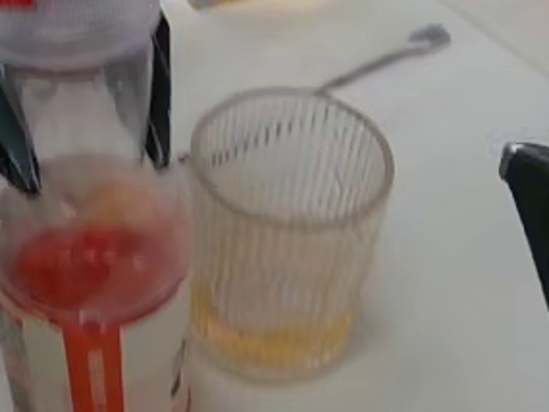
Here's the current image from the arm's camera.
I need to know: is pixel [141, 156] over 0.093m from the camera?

yep

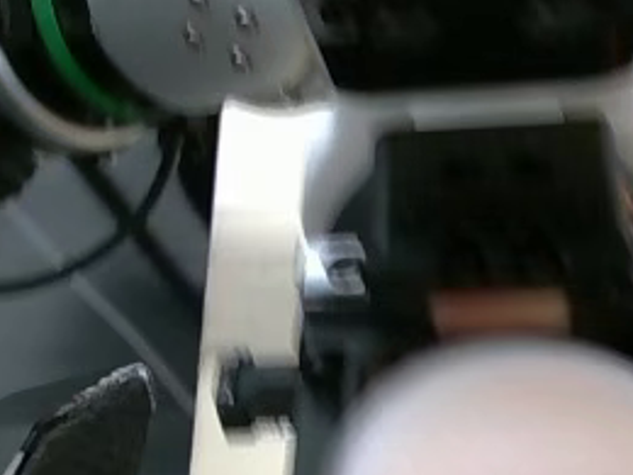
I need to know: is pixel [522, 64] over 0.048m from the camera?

yep

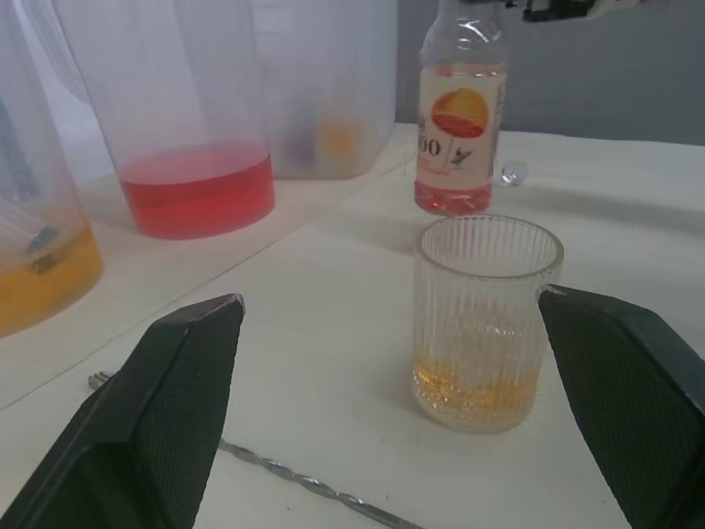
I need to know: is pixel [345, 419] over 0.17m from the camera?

yep

